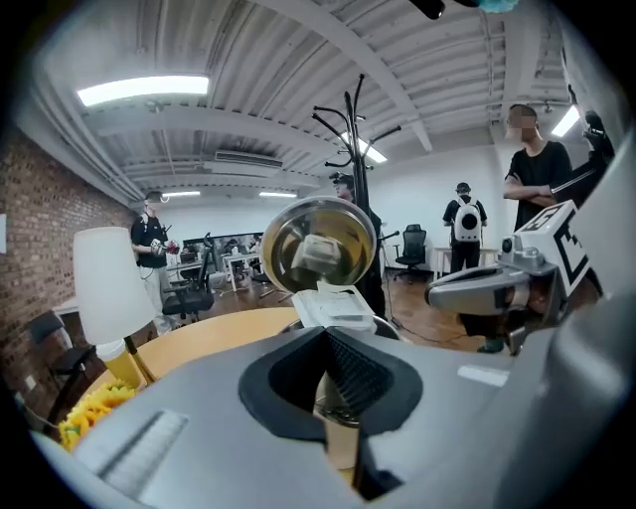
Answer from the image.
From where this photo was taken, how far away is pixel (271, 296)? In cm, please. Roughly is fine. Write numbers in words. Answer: Two hundred sixty-five centimetres.
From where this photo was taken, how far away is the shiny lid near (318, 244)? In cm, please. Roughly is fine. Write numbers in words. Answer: Fifteen centimetres.
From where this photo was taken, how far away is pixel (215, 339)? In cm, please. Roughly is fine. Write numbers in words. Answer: Forty-two centimetres.
